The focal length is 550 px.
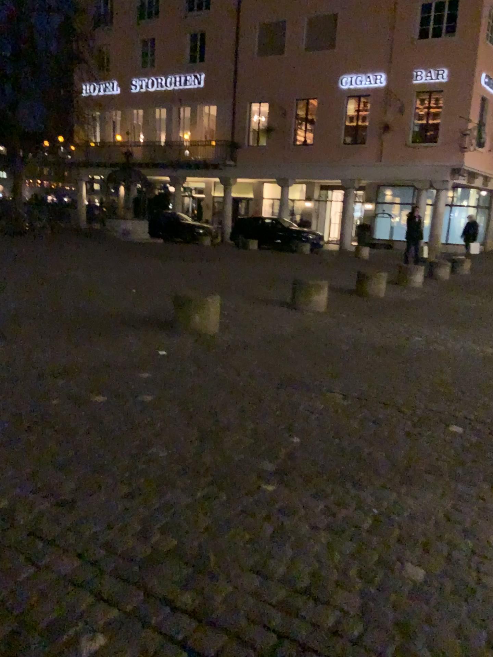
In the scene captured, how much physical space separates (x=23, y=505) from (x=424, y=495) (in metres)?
1.79

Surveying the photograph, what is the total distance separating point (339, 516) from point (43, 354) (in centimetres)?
323

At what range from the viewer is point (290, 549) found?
2088 millimetres

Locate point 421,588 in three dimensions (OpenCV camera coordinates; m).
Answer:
(0.61, 0.93, 1.91)

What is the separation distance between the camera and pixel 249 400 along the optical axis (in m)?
3.81

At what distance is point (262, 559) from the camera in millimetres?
2020

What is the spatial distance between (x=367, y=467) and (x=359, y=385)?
148 cm

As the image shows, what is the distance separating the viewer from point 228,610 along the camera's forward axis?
5.73 ft

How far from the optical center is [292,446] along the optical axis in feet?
9.96

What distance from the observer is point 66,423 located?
3250 millimetres

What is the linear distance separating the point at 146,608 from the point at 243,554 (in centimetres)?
44

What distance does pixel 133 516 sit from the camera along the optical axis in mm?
2275

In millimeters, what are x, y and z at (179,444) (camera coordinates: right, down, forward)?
(-362, 676, 3016)

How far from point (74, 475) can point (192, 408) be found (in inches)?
43.5

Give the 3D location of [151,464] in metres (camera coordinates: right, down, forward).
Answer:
(-0.47, 0.72, 2.75)

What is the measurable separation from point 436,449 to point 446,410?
74cm

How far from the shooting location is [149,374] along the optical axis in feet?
14.2

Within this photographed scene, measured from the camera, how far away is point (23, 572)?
74.6 inches
